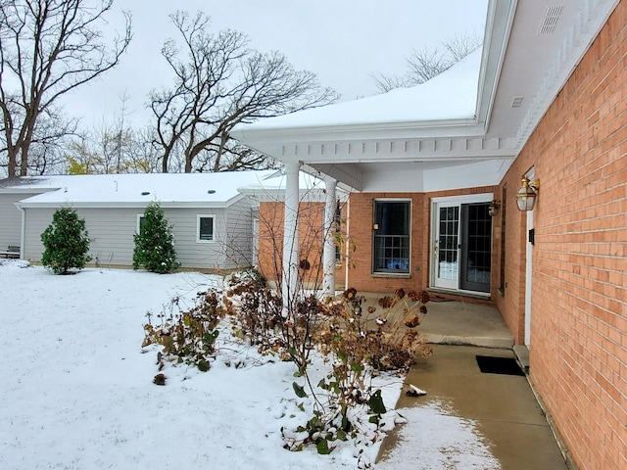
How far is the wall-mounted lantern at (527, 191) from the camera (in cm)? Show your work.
Edge pixels: (535, 179), (524, 211)
True size ≈ 33.6 cm
Apparent size = √((535 − 524)² + (211 − 179)²) = 34 px
Focal length ≈ 440 px
Depth = focal length × true size / apparent size = 440 × 33.6 / 34 = 434.8 cm
